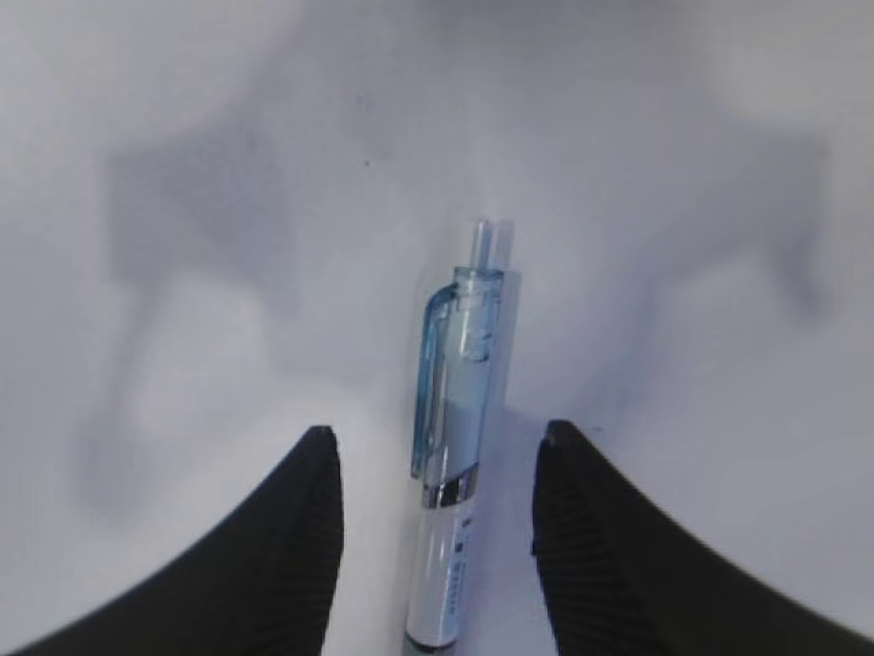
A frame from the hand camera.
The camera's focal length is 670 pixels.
| pre-approach end effector alignment for the pen at (455,466) (centimeters) | right by 0.5 / down by 1.9 |
| remaining stroke from the gripper tips to the pen at (455,466) (centimeters) | 1.7 |
